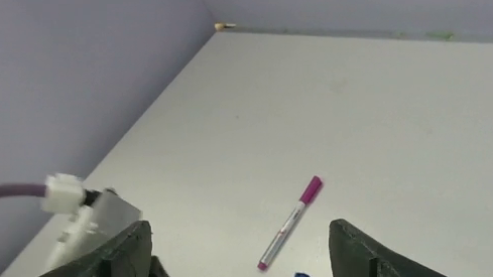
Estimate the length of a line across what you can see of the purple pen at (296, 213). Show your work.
True span ≈ 13.9 cm
Edge pixels: (261, 269), (319, 178)
Span in pixels = √((319 - 261)² + (269 - 178)²) = 108 px
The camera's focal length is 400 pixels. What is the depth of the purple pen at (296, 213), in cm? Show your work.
Depth = focal length · true span / span in pixels = 400 · 13.9 / 108 = 51.5 cm
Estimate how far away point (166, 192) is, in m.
0.64
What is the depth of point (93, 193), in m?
0.21
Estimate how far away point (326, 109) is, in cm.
59.9
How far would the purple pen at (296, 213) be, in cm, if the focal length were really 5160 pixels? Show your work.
Depth = focal length · true span / span in pixels = 5160 · 13.9 / 108 = 664.1 cm
